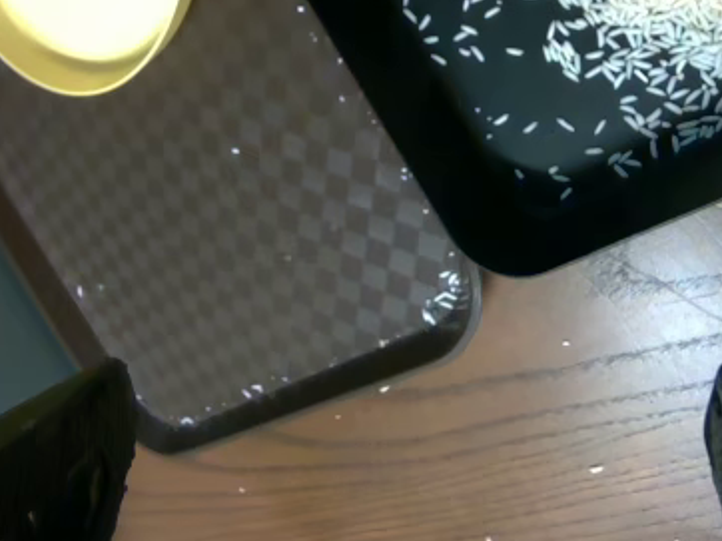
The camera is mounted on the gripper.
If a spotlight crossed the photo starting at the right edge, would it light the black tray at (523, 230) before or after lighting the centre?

before

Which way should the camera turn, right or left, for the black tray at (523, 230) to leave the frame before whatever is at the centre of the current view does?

left

